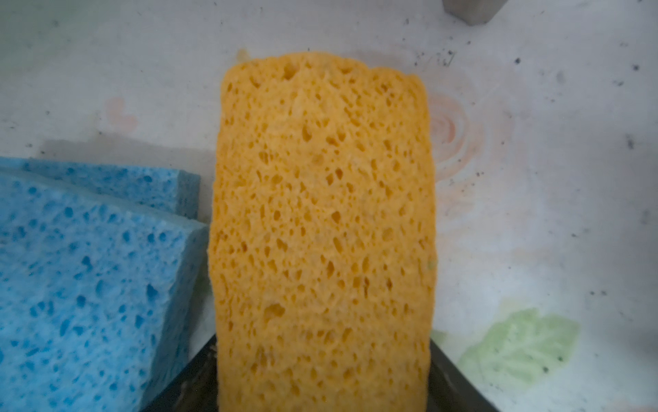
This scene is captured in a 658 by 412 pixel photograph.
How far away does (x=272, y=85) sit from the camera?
0.07 meters

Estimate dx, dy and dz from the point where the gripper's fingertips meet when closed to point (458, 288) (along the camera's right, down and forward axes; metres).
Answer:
(0.060, -0.015, 0.005)

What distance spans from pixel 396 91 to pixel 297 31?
0.202ft

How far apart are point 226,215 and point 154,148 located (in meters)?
0.06

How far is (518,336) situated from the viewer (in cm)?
9.9

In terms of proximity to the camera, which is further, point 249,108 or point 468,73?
point 468,73

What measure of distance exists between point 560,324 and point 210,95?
17.7 cm

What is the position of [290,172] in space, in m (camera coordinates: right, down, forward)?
(-0.009, -0.007, 0.065)

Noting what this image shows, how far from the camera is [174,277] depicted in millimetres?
69

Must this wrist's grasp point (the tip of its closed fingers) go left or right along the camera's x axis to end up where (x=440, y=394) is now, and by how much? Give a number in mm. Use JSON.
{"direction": "right", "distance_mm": 33}

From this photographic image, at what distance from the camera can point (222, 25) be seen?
10.2 cm

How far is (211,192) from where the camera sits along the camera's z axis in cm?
10.0

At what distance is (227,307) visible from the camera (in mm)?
64

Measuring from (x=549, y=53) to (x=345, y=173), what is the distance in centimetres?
11.4

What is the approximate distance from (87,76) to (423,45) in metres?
0.15

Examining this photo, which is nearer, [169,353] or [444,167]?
[169,353]

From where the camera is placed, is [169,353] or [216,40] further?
[216,40]

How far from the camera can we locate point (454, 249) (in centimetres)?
9.9

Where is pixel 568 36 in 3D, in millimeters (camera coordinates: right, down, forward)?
(109, -67, 102)

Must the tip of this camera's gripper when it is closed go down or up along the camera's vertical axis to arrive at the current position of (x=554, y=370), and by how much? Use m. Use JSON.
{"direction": "down", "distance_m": 0.017}

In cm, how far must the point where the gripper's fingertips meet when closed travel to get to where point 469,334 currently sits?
6.5

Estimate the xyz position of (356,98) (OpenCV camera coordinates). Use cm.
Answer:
(1.0, -2.7, 6.7)

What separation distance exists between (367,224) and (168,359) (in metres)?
0.08

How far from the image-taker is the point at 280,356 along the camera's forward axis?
62mm

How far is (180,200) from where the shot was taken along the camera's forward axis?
0.09 metres
